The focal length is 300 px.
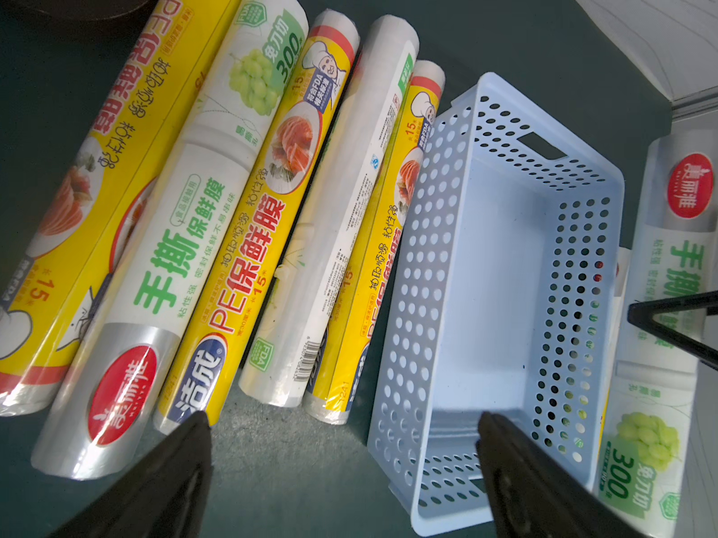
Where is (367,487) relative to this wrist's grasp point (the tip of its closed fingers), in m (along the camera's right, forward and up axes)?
(0.011, 0.204, -0.151)

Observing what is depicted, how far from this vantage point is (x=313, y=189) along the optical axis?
230mm

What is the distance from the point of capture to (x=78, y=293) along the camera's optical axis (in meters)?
0.160

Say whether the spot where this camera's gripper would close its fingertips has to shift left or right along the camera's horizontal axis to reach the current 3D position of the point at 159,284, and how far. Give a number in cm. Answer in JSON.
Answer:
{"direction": "left", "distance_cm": 11.1}

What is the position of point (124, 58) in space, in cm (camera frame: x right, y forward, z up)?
(-15.9, 19.6, 13.4)

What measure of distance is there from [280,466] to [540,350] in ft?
1.119

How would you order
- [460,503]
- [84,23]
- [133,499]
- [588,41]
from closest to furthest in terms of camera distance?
1. [133,499]
2. [84,23]
3. [460,503]
4. [588,41]

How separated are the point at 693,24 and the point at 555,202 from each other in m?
0.393

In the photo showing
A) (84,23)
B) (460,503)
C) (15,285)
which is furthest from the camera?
(460,503)

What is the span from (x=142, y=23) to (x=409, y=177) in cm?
21.9

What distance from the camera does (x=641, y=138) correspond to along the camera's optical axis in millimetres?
577

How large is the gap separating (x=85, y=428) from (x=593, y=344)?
467 mm

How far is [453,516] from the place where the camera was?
249 mm

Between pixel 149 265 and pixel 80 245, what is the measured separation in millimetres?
34

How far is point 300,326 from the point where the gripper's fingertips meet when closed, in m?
0.125

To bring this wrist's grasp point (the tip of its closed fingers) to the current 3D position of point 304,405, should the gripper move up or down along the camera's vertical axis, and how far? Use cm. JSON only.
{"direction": "down", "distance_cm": 5.2}

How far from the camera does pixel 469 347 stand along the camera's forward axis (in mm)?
357

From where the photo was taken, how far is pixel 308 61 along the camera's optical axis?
0.731 ft

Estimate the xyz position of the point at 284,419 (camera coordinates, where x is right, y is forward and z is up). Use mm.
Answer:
(-64, 258, -120)

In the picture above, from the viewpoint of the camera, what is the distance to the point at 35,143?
0.176m

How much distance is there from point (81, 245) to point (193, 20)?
142mm

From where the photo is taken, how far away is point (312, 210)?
0.739ft

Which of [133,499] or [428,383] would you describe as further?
[428,383]

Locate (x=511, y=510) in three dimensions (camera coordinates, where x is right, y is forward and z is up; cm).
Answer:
(4.2, 8.6, -6.2)

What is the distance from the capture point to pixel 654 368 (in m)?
0.234

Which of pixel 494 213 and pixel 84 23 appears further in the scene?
pixel 494 213

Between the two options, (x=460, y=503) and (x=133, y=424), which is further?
(x=460, y=503)
